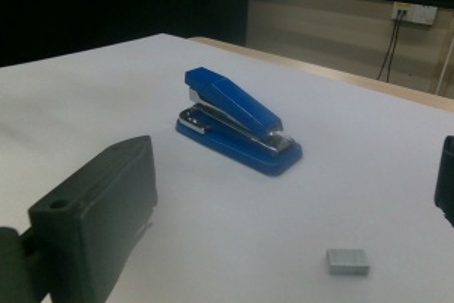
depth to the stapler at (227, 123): 11.9 in
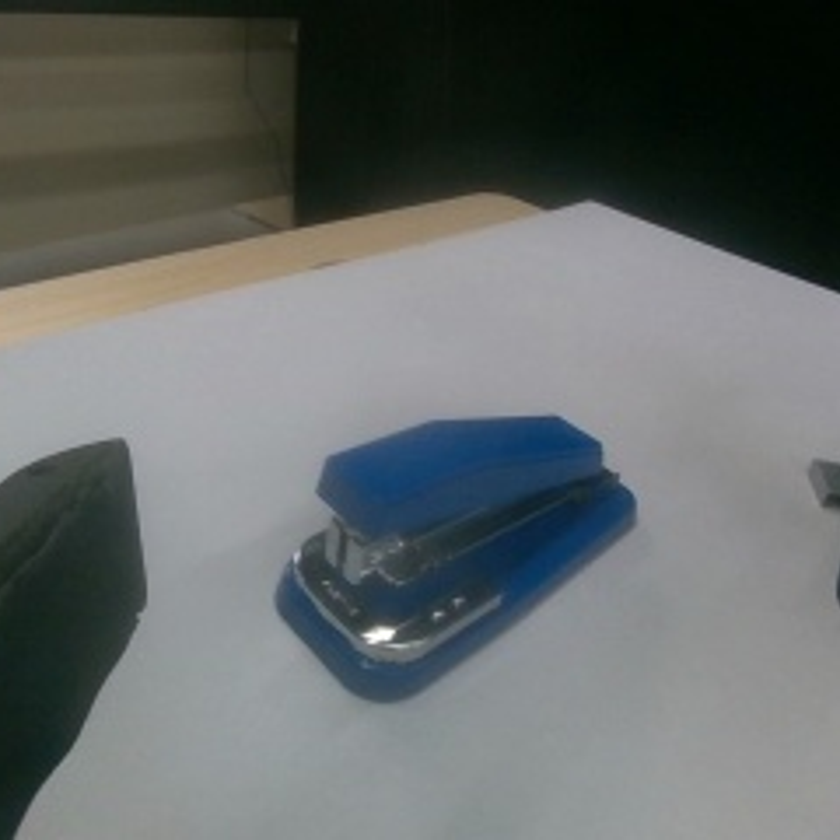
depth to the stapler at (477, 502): 8.8 in
